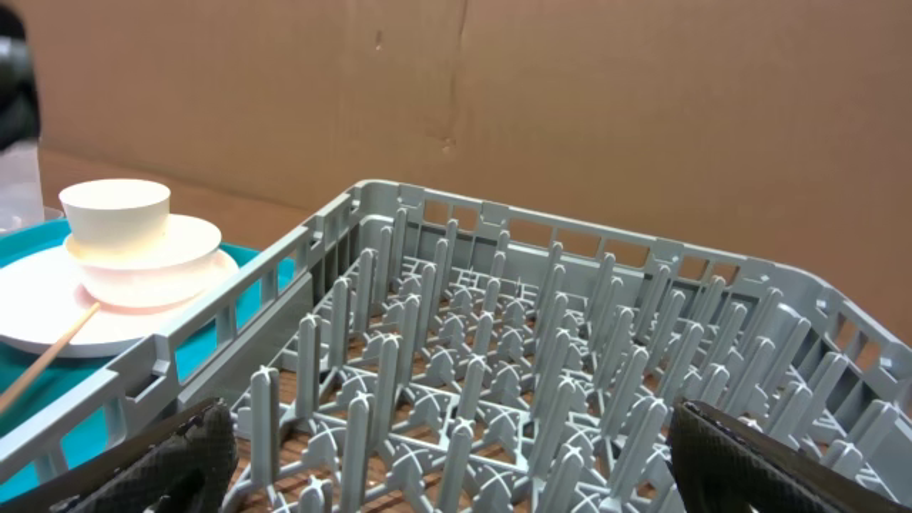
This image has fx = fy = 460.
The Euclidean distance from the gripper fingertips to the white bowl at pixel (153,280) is 37.0 centimetres.
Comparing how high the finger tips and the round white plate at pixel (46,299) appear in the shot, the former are lower.
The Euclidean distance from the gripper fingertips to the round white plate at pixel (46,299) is 40.9 centimetres.
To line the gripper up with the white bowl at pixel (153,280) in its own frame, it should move 24.5 centimetres left and 10.3 centimetres down.
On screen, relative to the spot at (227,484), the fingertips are higher.
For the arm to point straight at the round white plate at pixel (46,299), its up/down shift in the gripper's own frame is 10.9 centimetres down.
